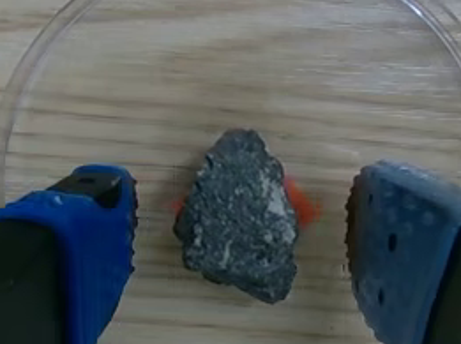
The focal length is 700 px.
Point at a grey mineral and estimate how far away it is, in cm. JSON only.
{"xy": [241, 217], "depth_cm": 10.8}
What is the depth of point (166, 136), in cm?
12.7
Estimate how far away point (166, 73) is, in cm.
12.5
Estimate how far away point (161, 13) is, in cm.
12.4
